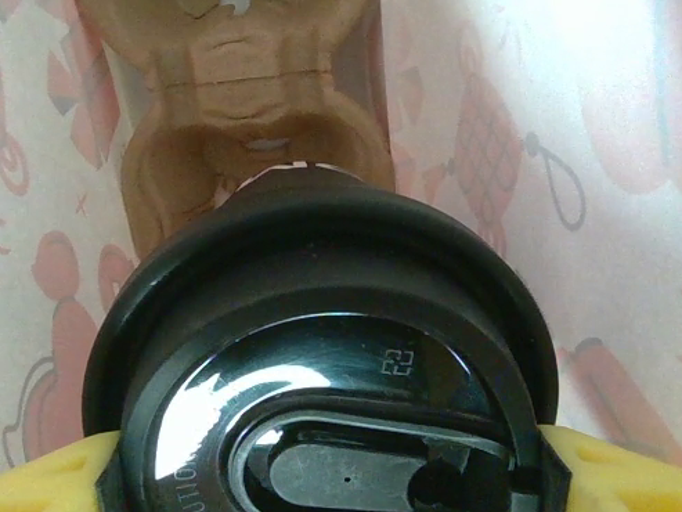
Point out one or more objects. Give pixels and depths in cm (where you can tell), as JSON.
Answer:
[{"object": "black lid", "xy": [429, 291], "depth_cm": 8.3}, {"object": "takeout coffee", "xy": [332, 388], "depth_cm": 8.4}, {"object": "brown cardboard carrier", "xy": [242, 125]}]

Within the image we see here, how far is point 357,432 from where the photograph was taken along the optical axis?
8.6 centimetres

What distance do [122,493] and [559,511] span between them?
0.068 metres

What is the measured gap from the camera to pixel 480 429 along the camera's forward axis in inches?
3.36

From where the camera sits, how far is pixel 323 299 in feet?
0.258

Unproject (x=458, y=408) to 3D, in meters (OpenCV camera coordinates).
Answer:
(0.019, 0.024, 0.087)

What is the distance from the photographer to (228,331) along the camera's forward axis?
0.078 m

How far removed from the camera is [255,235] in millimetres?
89

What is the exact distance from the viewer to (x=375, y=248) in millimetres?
91

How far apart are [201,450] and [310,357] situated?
2.2cm

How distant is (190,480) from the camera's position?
0.083 meters

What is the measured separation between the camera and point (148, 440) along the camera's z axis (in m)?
0.081

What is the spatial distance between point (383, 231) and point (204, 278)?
0.031 m

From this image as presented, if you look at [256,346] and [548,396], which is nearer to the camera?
[256,346]

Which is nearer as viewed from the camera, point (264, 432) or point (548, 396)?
point (264, 432)

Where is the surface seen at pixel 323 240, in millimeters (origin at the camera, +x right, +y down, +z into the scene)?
(-3, -3, 91)

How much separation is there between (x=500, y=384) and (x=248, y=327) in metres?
0.040
